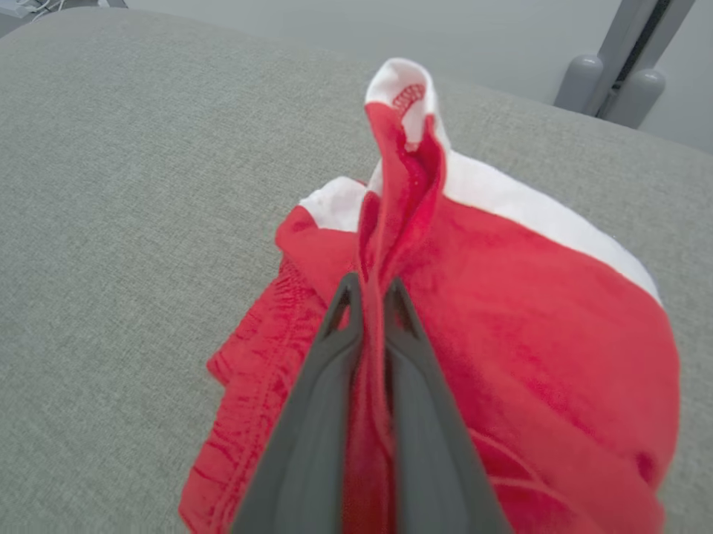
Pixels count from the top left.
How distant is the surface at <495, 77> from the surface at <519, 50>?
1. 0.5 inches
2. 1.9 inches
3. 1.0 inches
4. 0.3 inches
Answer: 2. 1.9 inches
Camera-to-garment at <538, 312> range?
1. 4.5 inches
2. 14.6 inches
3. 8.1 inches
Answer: 1. 4.5 inches
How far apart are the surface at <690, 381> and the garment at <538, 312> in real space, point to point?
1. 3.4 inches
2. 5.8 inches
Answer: 1. 3.4 inches
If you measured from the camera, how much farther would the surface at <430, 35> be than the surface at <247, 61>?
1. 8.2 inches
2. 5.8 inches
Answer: 1. 8.2 inches
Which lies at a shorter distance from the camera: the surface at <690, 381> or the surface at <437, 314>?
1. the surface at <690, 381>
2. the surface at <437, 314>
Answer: 2. the surface at <437, 314>
